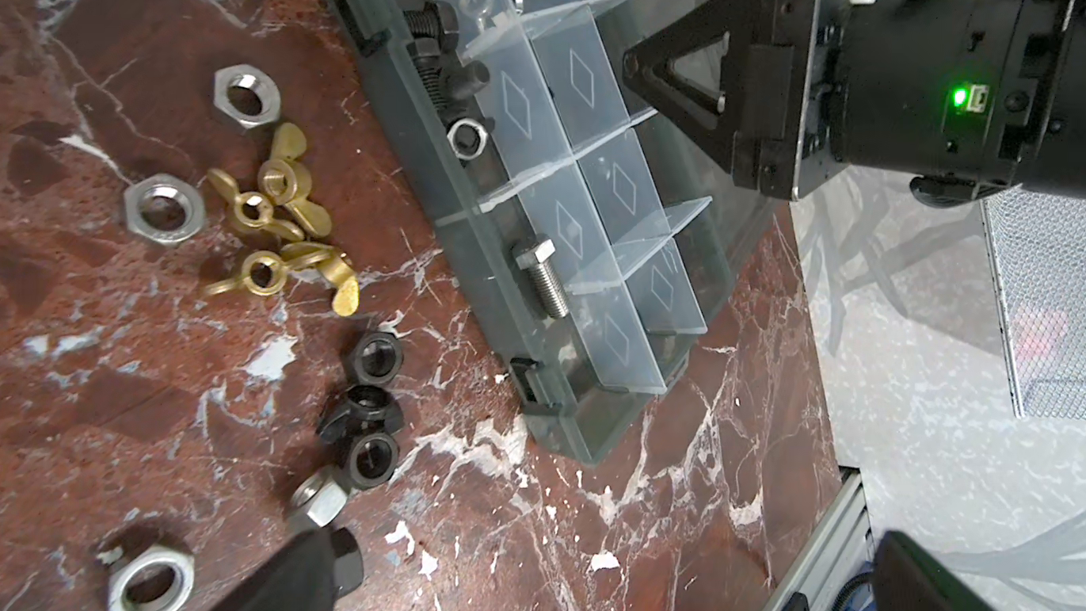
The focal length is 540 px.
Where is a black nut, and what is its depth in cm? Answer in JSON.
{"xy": [376, 359], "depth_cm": 25.9}
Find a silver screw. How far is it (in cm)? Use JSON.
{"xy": [535, 253], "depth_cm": 31.2}
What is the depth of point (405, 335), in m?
0.275
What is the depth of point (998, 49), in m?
0.151
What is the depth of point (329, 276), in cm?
23.9
